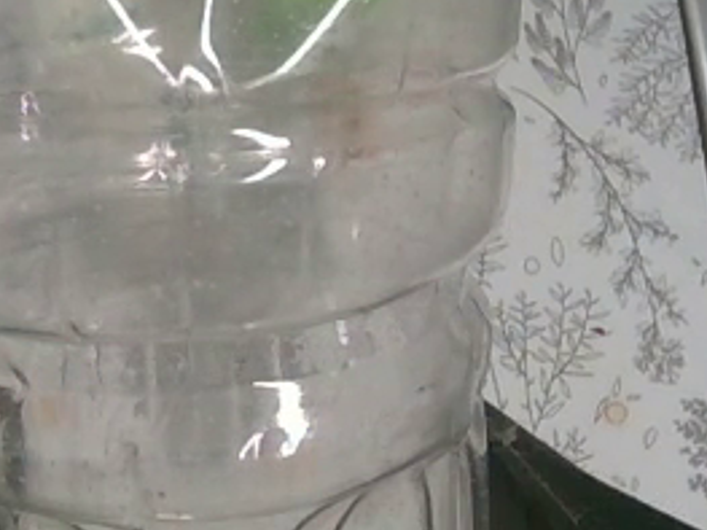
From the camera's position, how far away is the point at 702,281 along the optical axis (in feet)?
1.343

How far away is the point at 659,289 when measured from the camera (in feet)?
1.341

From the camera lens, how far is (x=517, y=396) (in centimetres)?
39.8

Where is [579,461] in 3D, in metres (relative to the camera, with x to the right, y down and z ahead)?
(0.080, 0.070, 0.389)

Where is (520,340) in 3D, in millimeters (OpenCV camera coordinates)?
(61, 28, 405)

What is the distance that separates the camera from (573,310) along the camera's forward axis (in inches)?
16.03

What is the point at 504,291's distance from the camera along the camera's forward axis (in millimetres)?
411

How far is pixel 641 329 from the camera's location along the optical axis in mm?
404

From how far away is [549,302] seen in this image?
0.409 metres

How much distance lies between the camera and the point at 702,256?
41.3cm
